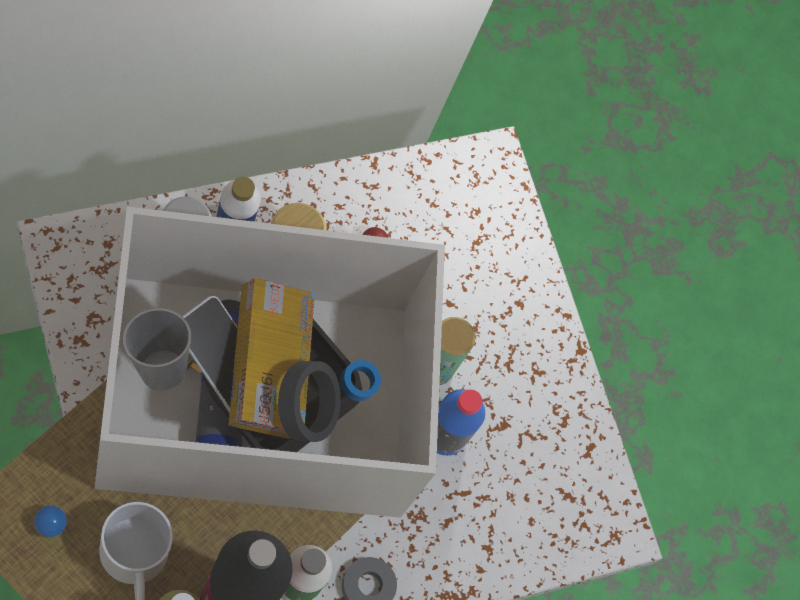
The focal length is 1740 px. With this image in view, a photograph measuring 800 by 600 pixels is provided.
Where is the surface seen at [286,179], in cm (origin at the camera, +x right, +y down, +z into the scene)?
(-15.9, -16.9, 244.0)

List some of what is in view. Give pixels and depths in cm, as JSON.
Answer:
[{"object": "box", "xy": [268, 352], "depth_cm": 214.9}]

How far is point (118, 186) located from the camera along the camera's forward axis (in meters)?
2.777

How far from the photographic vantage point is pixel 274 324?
2.164m

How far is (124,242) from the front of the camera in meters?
2.125

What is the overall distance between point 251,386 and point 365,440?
25.4 cm

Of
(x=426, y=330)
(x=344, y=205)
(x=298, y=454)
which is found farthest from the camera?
(x=344, y=205)

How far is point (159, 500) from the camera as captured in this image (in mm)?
2243

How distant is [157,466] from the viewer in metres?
2.123

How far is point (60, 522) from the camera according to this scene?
7.132 feet

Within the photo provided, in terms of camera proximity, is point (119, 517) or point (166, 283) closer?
point (119, 517)

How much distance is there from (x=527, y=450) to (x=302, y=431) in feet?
1.296

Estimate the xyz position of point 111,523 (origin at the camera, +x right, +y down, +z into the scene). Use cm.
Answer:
(-36.2, 28.0, 218.8)

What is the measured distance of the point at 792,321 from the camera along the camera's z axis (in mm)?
3581

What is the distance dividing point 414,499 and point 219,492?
0.816 feet

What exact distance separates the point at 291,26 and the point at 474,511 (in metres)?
0.720

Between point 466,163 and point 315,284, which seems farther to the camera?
point 466,163

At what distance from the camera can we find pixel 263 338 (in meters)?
2.150
